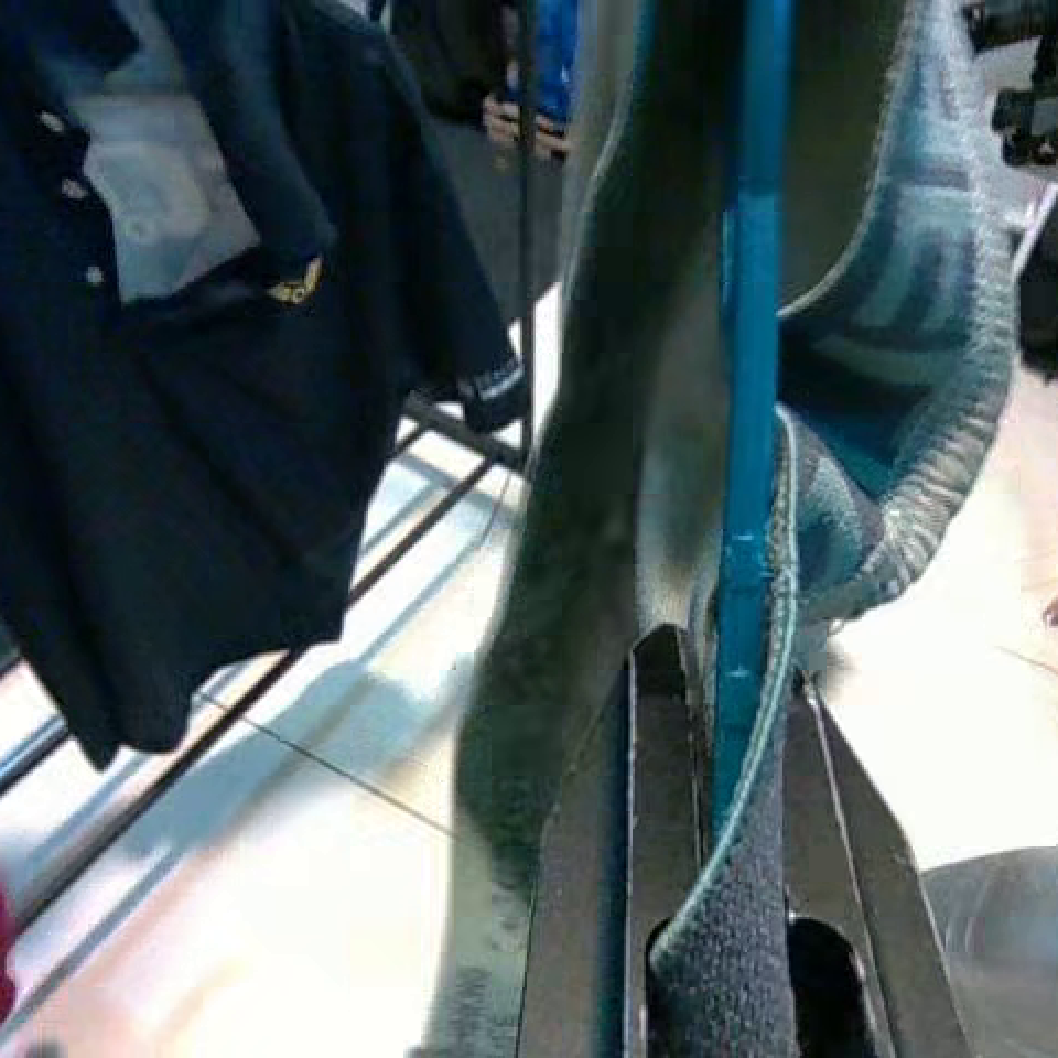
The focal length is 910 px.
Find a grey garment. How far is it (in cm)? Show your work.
Pixel: (155, 166)
Edge pixels: (84, 173), (205, 120)
Size in the image = sqrt((205 - 84)^2 + (173 - 120)^2) = 132 px
Physical size: about 6.7 cm
Distance = focal length * physical size / size in the image = 910 * 6.7 / 132 = 46.2 cm
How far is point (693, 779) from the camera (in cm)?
7.7
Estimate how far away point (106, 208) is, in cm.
48.5
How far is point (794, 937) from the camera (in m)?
0.067
